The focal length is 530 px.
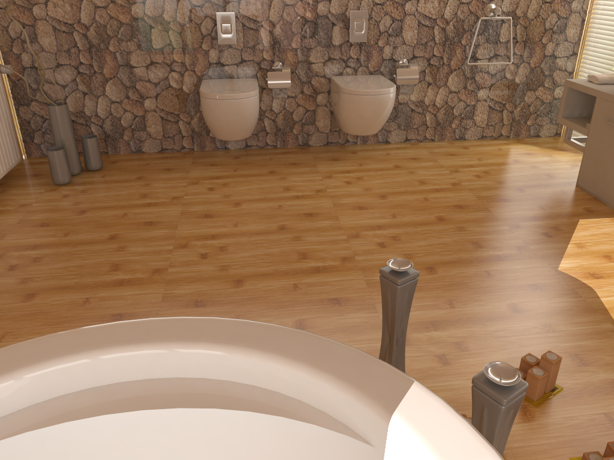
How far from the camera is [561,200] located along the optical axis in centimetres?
301

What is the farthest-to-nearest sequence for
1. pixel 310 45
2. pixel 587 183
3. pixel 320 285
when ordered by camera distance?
pixel 310 45
pixel 587 183
pixel 320 285

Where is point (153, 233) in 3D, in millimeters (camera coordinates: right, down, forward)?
(-766, 16, 2649)

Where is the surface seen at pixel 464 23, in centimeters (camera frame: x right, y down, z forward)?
(108, -142, 366)

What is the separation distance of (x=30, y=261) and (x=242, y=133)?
153 centimetres

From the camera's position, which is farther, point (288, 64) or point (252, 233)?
point (288, 64)

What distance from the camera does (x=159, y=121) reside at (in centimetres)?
370

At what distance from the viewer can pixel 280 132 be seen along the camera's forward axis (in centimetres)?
383

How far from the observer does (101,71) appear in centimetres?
351

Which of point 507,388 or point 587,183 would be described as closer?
point 507,388

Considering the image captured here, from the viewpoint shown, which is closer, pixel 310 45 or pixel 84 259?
pixel 84 259

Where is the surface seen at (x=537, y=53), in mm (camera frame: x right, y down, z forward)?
(1655, -1267, 3816)

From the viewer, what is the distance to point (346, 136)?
391cm

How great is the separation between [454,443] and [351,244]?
6.36ft

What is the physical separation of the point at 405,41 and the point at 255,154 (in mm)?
1297

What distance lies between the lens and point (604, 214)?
2.84 meters

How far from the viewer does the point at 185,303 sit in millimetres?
2087

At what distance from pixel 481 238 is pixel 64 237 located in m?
2.04

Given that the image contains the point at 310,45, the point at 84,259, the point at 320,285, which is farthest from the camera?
the point at 310,45

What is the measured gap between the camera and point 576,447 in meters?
1.45

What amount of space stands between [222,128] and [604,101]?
7.25ft

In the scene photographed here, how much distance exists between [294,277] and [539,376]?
1040 millimetres

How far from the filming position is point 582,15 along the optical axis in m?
3.73
